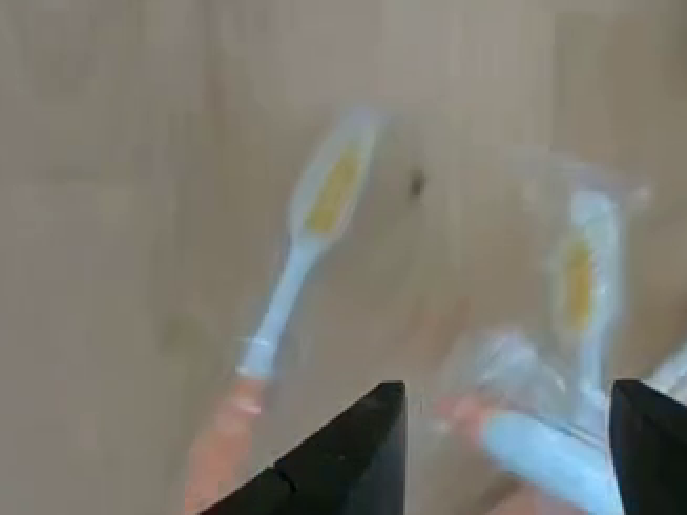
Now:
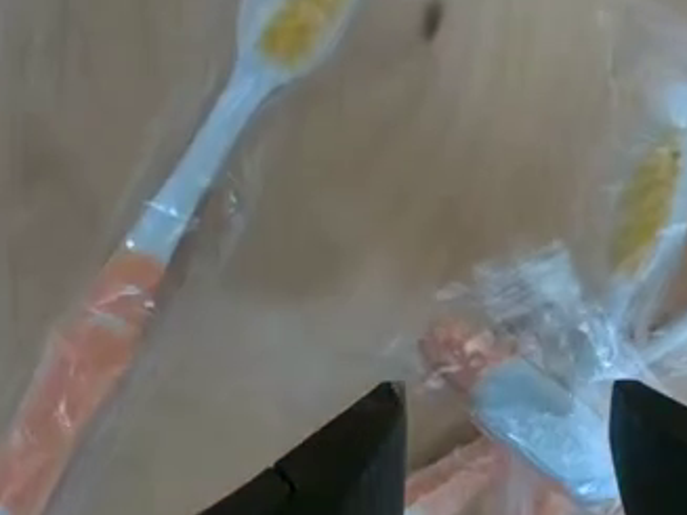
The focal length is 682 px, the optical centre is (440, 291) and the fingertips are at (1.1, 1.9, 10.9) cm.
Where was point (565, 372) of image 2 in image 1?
[555, 418]
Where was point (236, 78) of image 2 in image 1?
[294, 249]
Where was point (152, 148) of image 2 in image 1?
[247, 303]
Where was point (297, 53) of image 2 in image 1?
[330, 225]
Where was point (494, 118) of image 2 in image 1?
[474, 243]
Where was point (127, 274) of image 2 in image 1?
[239, 390]
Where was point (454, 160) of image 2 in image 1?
[452, 276]
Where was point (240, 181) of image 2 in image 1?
[306, 317]
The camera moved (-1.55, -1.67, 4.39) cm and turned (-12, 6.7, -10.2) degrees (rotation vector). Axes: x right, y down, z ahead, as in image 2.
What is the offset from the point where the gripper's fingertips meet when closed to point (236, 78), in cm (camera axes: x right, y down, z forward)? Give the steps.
Same point in image 1: (294, 249)
Lens distortion: small, but the parallax is too slight for a reliable depth
Estimated depth ≈ 10.2 cm
Right of the camera = (x − centre x) × depth / focal length = (236 − 440) × 10.2 / 682 = -3.1 cm
Down from the camera = (y − centre y) × depth / focal length = (78 − 291) × 10.2 / 682 = -3.2 cm
Offset = (right, down, depth) − fingertips = (-3.1, -3.2, 10.2) − (1.1, 1.9, 10.9) = (-4.2, -5.1, -0.7) cm
If I closed now, would that point be between the fingertips? no
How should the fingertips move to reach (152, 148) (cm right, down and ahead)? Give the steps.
Same point in image 1: (247, 303)
Lens distortion: small
Without the rotation = (247, 303) rotated by (12, -6.7, 10.2) degrees = (166, 112)
Parallax in y = 112 − 148 = -36 px
Pixels from centre = 112 − 291 = -179 px
Depth = (focal length × move down − pixels from centre × move ahead) / parallax = (682 × (-1.67) − (-179) × 4.39) / (-36) = (-1138.94 − (-785.81)) / (-36) = -353.13 / (-36) = 9.8 cm
Right of the camera = (x − centre x) × depth / focal length = (152 − 440) × 9.8 / 682 = -4.1 cm
Down from the camera = (y − centre y) × depth / focal length = (148 − 291) × 9.8 / 682 = -2.1 cm
Offset = (right, down, depth) − fingertips = (-4.1, -2.1, 9.8) − (1.1, 1.9, 10.9) = (-5.2, -4.0, -1.1) cm
If I closed now, would that point be between the fingertips? no
